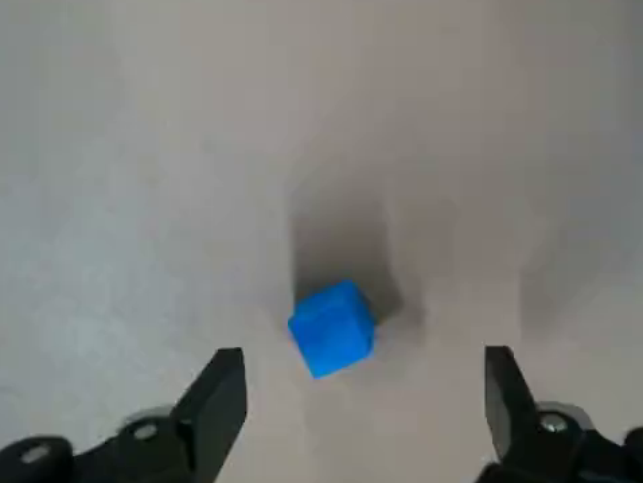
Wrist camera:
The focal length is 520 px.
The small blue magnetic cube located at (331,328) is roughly 1.0 inches across.
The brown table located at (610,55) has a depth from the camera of 6.3 inches.
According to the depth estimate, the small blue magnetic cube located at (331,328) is 6.1 inches from the camera.
